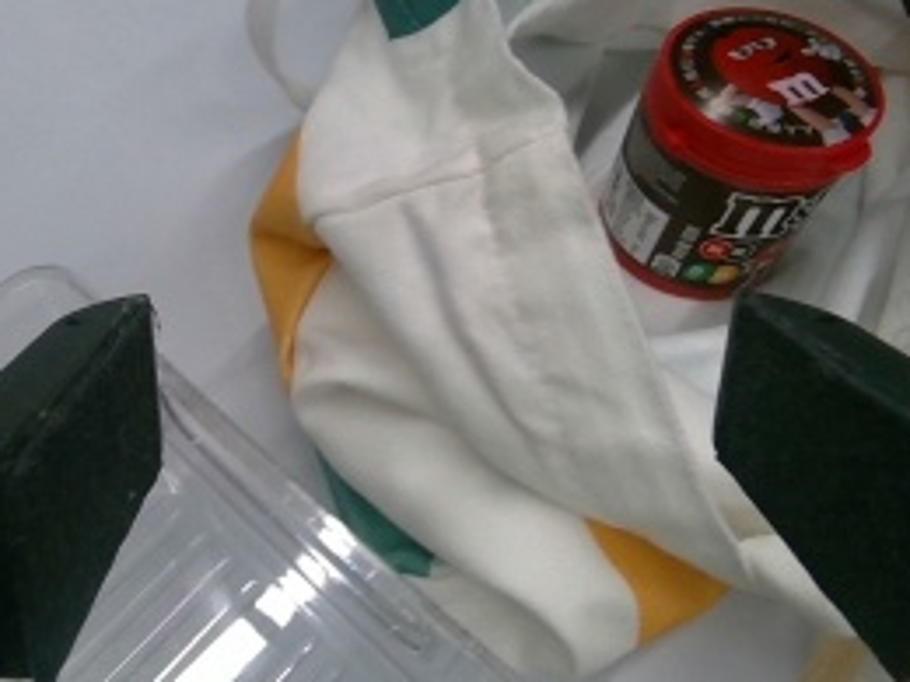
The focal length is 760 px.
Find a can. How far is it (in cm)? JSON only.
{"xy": [761, 110], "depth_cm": 21.0}
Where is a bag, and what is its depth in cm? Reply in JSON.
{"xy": [502, 375], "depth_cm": 17.8}
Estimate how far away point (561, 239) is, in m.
0.175
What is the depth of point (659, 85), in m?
0.224
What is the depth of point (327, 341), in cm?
21.0
